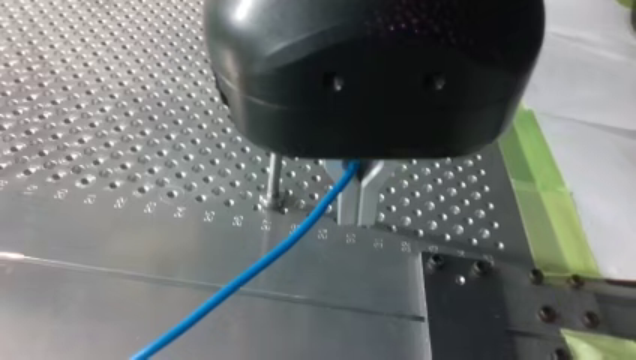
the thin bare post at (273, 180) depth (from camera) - 316 millimeters
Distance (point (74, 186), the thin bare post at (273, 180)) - 138 millimeters
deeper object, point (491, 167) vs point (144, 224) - point (491, 167)
